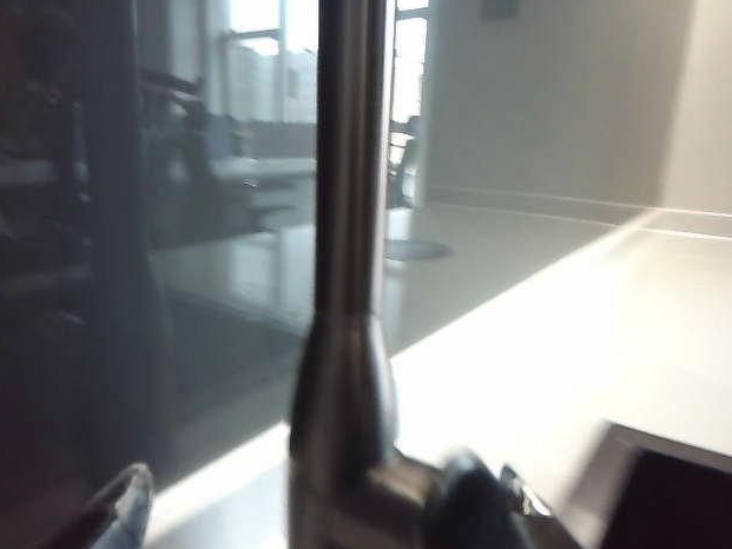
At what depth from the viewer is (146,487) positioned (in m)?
0.097

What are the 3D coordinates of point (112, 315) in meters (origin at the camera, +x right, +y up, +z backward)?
(-0.093, -0.015, -0.198)

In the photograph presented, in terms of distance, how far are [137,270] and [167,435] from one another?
2.89 inches

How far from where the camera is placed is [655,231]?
1.194m

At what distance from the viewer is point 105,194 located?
0.612ft

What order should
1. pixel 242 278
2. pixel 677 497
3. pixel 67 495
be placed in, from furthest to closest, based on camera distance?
pixel 677 497 → pixel 242 278 → pixel 67 495

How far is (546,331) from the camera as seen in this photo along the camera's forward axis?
1.887ft

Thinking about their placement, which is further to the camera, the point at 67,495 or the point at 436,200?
the point at 436,200

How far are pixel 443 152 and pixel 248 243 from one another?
0.626 ft

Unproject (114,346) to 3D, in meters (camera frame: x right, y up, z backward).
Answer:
(-0.093, -0.027, -0.202)

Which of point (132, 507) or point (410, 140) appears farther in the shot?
point (410, 140)

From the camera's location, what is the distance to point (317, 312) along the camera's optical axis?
0.177 meters

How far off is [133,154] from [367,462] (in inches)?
5.31

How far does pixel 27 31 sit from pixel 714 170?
1312mm

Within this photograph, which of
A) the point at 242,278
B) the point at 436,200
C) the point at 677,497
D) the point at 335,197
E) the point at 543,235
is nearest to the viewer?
the point at 335,197

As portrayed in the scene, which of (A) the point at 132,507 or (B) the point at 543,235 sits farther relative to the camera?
(B) the point at 543,235

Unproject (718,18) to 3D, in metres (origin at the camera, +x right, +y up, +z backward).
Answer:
(0.725, 0.528, -1.085)

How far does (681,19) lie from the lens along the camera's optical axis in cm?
104.0

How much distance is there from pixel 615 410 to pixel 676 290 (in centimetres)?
42.4

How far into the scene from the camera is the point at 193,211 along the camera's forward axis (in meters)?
0.218

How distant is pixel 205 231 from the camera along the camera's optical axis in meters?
0.225

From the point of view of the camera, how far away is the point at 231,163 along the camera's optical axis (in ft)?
0.753

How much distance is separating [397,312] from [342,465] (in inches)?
7.71
